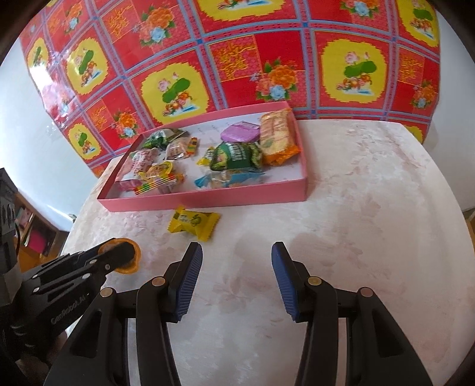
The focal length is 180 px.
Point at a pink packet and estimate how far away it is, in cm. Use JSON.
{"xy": [241, 131], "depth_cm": 23.8}
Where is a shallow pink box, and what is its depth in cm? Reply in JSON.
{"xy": [291, 191], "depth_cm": 15.9}
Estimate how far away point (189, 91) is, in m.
0.249
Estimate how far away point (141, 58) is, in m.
0.194
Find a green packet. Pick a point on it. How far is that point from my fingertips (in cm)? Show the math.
Where the fingertips would meet: at (239, 249), depth: about 12.9 cm
Green packet: at (230, 156), depth: about 17.8 cm
Forward = object depth - fingertip depth = 17.8 - 12.9 = 4.9 cm
Right of the fingertips: about -0.9 cm
Down from the fingertips: about -7.9 cm
Total distance = sqrt(forward^2 + right^2 + down^2) = sqrt(4.9^2 + (-0.9)^2 + (-7.9)^2) = 9.3 cm
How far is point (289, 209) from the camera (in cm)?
16.9
